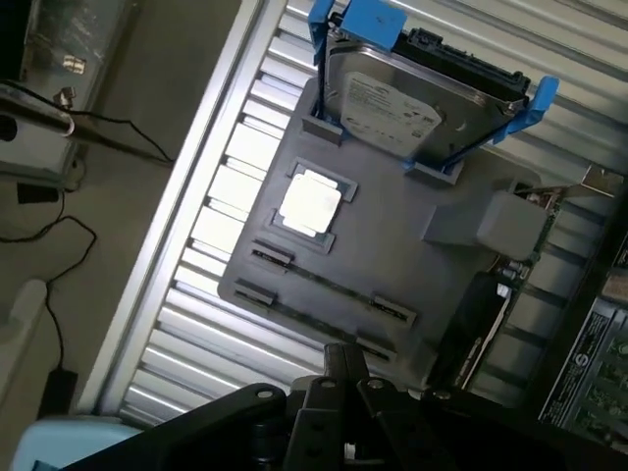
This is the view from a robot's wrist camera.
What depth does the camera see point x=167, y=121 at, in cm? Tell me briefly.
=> From the lens, point x=167, y=121 is about 118 cm away.
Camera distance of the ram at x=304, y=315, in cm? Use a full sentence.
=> Seen from the camera, the ram at x=304, y=315 lies at a depth of 33 cm.
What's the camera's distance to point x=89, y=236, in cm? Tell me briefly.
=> By my estimate, point x=89, y=236 is 122 cm from the camera.
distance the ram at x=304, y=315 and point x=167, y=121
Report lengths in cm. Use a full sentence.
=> Taking depth into account, the ram at x=304, y=315 and point x=167, y=121 are 105 cm apart.
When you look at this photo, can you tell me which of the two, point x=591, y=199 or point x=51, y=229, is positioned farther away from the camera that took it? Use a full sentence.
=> Comparing point x=591, y=199 with point x=51, y=229, the object at greater depth is point x=51, y=229.
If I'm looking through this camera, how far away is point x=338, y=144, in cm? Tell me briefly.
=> The camera depth at point x=338, y=144 is 32 cm.
